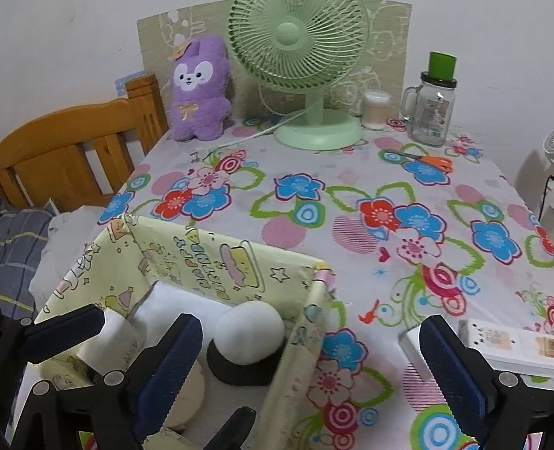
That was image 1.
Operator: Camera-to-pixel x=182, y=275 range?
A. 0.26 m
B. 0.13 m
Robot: A. 0.26 m
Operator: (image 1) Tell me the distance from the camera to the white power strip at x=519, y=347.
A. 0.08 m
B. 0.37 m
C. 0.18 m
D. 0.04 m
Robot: C. 0.18 m
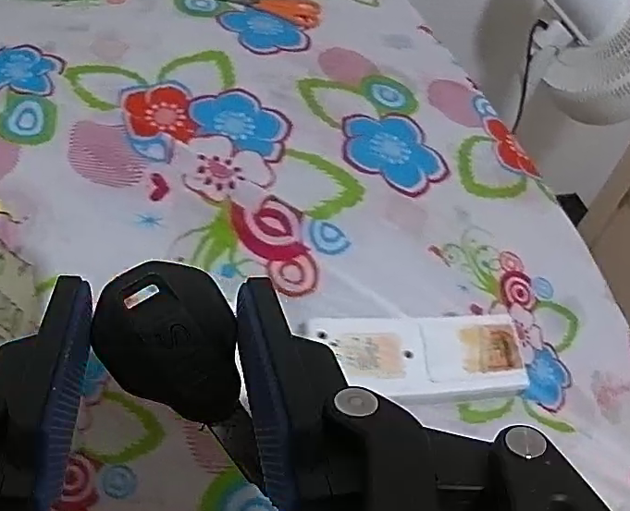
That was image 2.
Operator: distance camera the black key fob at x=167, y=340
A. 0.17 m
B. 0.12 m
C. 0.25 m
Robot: B. 0.12 m
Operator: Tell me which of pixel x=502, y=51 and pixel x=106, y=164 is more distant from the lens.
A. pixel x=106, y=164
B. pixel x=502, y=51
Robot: B. pixel x=502, y=51
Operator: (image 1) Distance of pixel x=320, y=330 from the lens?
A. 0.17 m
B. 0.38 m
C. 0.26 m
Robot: A. 0.17 m
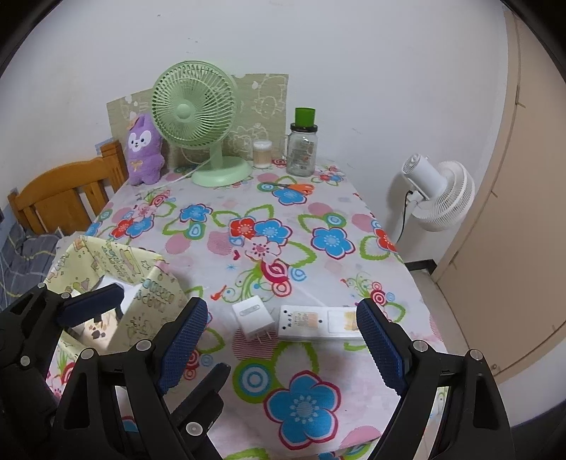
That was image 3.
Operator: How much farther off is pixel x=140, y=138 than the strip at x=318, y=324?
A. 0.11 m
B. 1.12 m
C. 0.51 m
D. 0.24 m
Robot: D. 0.24 m
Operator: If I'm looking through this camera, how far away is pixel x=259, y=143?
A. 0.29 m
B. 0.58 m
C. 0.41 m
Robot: B. 0.58 m
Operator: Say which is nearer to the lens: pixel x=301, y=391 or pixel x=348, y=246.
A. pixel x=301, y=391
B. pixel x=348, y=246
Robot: A. pixel x=301, y=391
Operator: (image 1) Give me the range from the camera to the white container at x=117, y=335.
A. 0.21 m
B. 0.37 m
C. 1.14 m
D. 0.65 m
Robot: A. 0.21 m
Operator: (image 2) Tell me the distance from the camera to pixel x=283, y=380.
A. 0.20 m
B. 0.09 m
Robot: B. 0.09 m
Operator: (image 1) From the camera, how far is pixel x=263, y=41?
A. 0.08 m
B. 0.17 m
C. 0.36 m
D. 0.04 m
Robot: C. 0.36 m
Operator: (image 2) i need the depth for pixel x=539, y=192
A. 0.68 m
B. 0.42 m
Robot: B. 0.42 m
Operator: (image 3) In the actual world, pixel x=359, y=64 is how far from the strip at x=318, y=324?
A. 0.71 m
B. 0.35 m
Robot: A. 0.71 m
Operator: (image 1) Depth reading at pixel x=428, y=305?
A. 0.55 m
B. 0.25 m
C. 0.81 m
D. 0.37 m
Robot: B. 0.25 m
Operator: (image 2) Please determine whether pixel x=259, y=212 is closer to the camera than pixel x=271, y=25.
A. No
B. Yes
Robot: B. Yes
